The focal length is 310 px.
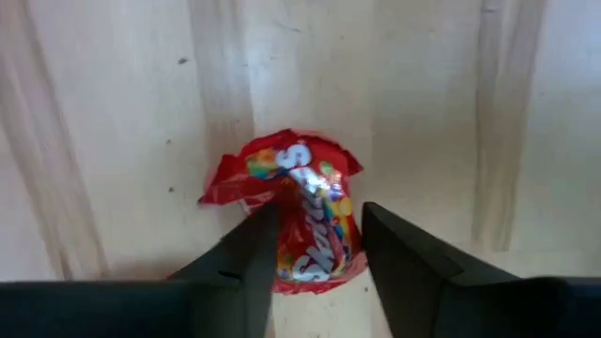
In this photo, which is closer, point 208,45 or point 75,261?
point 208,45

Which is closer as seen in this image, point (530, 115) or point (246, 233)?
point (246, 233)

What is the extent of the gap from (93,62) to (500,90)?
0.486 ft

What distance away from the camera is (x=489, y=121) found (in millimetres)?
112

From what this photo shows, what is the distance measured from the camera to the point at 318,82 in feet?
0.362

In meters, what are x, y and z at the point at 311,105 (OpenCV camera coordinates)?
(0.005, -0.022, 0.113)

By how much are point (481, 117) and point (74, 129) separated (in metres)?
0.154

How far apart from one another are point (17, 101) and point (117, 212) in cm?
5.5

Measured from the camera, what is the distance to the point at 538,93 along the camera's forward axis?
0.109 metres

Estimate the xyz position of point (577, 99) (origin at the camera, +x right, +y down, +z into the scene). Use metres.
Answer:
(0.101, -0.024, 0.109)

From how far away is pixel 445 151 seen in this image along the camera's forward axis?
116mm

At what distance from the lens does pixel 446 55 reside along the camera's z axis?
10.7cm

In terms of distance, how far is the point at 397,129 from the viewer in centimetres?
11.4

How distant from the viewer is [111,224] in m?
0.128

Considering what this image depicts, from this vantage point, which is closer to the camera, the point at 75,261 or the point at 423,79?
the point at 423,79

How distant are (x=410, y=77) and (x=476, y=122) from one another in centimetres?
3.0

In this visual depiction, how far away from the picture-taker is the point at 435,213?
0.122m
